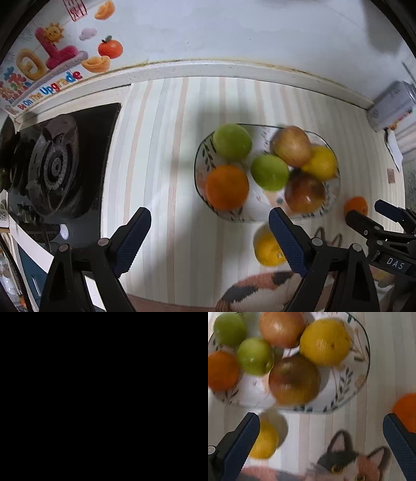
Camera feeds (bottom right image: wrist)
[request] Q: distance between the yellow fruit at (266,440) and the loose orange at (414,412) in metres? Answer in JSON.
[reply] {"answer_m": 0.190}
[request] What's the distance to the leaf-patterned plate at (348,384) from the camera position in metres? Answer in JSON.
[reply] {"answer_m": 0.225}
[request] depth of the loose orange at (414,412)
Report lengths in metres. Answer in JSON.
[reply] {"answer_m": 0.182}
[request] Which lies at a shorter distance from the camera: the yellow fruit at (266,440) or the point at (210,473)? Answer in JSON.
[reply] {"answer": "point at (210,473)"}
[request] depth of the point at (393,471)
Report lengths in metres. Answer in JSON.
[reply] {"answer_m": 0.225}
